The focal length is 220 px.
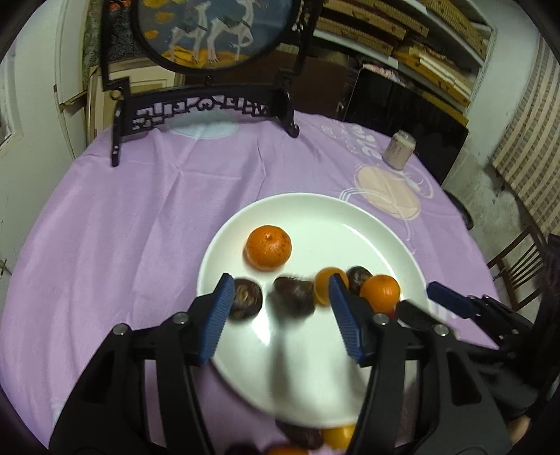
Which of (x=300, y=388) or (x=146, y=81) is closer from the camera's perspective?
(x=300, y=388)

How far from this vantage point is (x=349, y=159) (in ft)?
1.44

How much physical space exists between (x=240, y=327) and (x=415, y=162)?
0.65 m

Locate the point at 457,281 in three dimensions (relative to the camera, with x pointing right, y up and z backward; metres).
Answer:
(0.315, -0.105, -0.274)

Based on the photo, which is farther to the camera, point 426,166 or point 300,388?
point 426,166

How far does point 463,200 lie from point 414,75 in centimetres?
96.2

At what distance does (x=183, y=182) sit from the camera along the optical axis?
284mm

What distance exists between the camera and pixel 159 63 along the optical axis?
24.2 cm

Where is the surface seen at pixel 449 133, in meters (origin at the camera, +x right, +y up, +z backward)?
(1.170, 0.611, -1.040)

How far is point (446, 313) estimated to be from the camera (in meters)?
0.23

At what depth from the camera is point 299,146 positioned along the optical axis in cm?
42.9

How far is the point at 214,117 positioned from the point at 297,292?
1.317 ft

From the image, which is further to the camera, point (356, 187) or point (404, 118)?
point (404, 118)

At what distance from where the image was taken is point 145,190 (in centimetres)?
25.8

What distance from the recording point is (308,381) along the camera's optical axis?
0.15m

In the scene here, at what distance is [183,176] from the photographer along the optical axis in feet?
0.96

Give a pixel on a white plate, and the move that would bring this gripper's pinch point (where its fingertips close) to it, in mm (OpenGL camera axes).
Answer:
(350, 224), offset (93, 32, -145)

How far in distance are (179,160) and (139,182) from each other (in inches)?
3.09

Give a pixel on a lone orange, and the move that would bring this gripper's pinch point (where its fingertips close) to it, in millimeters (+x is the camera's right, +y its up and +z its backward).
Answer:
(268,246), offset (-10, 12, -69)
